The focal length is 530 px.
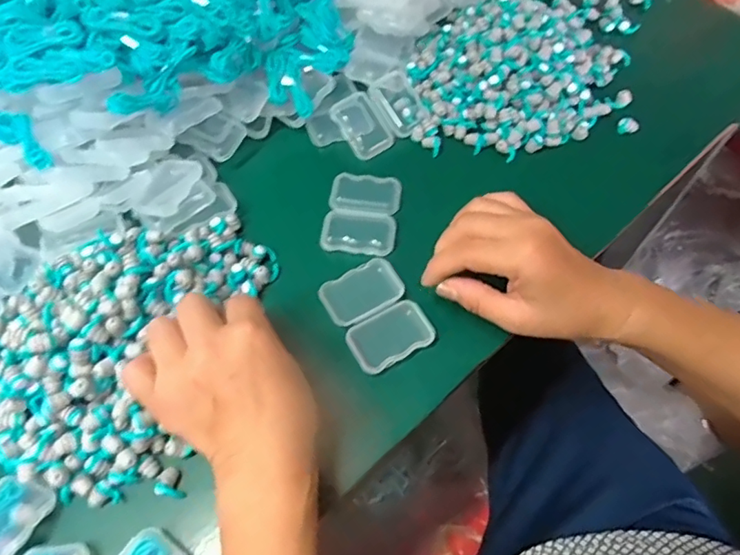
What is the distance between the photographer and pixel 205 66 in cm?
40.8

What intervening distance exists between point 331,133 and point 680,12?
42.7cm

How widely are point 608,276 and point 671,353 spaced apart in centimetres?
6.0

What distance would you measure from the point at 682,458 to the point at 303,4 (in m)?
1.070

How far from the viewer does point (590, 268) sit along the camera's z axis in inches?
13.28

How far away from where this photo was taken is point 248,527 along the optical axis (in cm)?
26.5

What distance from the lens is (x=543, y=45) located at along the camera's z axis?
0.446 meters

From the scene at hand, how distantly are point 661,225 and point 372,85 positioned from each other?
0.576m

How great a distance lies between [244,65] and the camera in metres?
0.435

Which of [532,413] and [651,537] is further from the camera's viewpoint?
[532,413]

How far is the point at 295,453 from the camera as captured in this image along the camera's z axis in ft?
0.907

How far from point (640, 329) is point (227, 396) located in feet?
0.814

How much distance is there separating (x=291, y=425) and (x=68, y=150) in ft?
0.866

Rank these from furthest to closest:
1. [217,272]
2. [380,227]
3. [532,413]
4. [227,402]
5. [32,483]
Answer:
[532,413] > [380,227] > [217,272] > [32,483] > [227,402]

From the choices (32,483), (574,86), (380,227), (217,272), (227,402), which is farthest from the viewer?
(574,86)

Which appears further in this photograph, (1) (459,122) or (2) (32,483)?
(1) (459,122)

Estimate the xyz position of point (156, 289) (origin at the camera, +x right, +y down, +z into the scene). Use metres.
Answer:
(-0.137, 0.008, 0.341)

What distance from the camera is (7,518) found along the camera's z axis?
0.300m

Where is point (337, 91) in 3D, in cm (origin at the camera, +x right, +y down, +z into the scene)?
(-3.0, -17.4, 49.7)

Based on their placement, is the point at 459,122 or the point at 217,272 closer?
the point at 217,272

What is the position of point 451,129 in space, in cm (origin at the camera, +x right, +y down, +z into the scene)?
(7.1, -12.9, 46.2)

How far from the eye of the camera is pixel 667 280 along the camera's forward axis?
34.02 inches

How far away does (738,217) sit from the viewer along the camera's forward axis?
2.707 ft
